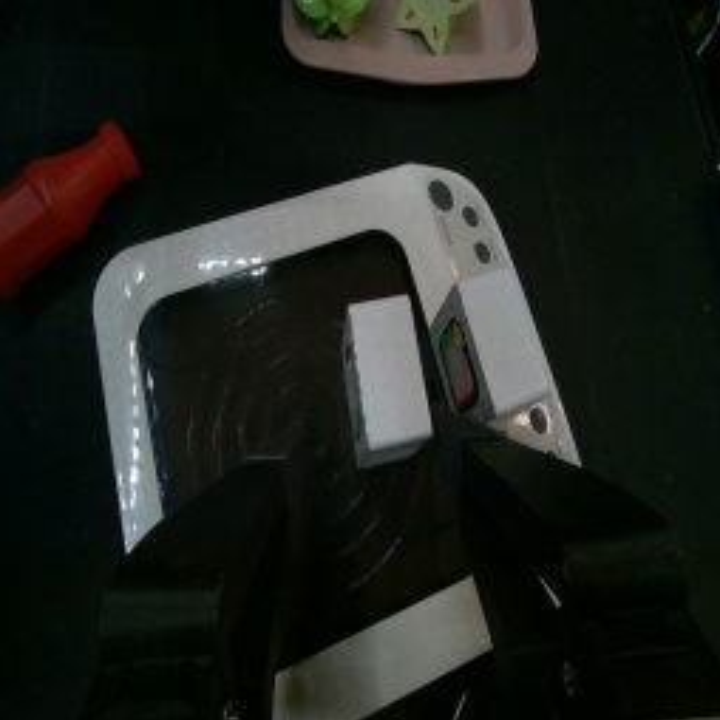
I'd like the distance from the camera to the spot at (253, 137). Report lengths in cm. Roughly is fine.
=> 19 cm
I'd like the distance from the camera to the spot at (4, 236). Report lengths in cm. Roughly is fine.
=> 14 cm
I'd like the distance from the camera to the spot at (330, 123). Report lengths in cm. Roughly is fine.
=> 19 cm
I'd like the distance from the camera to the spot at (619, 381). Report lengths in cm. Roughly is fine.
=> 19 cm
I'd like the distance from the camera to the spot at (24, 537). Report lengths in cm. Roughly is fine.
=> 14 cm
I'd like the distance from the camera to the spot at (58, 650). Report lengths in cm. Roughly is fine.
=> 14 cm
How much distance separates the camera from the spot at (29, 205)? Report lengths in cm. Roughly is fine.
=> 15 cm
